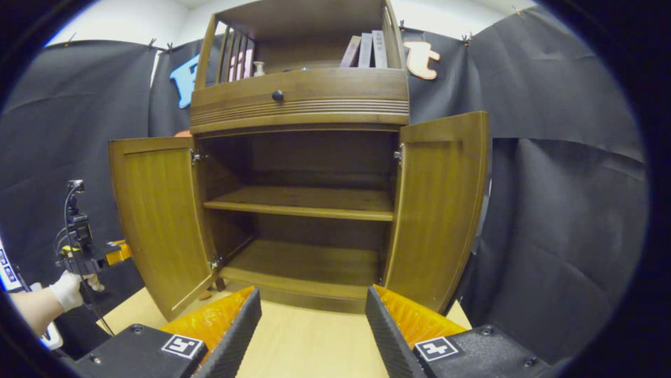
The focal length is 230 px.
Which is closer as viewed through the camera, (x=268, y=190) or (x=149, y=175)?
(x=149, y=175)

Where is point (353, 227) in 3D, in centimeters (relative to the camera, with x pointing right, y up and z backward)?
(7.6, -17.9, -89.3)

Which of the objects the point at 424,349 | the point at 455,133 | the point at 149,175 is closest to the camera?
the point at 424,349

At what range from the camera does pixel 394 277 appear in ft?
1.56

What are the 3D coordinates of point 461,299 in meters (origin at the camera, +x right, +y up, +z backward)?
(0.790, -0.731, -1.033)

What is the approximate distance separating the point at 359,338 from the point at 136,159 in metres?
0.75

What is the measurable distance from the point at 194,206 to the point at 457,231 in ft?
2.01

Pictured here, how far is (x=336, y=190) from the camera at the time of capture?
2.509 feet

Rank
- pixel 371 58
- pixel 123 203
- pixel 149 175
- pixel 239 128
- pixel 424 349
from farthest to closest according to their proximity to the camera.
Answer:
pixel 371 58 > pixel 239 128 > pixel 149 175 > pixel 123 203 > pixel 424 349

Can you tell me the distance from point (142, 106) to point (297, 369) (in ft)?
4.63

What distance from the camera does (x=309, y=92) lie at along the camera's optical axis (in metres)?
0.45

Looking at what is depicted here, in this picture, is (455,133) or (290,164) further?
(290,164)

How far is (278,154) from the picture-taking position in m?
0.86

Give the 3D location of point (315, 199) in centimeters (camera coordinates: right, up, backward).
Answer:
(-5.6, -3.5, -63.4)

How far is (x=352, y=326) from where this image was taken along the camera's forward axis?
532 millimetres

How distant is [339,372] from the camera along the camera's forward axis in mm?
350

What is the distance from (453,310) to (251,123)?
0.87 m

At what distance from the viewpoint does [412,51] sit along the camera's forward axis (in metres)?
0.91

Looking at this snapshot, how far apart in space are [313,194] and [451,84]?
38.30 inches

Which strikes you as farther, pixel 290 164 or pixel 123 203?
pixel 290 164

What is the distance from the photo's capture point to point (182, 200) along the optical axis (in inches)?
18.85

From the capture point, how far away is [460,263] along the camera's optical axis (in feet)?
0.68

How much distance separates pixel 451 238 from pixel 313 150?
2.289ft
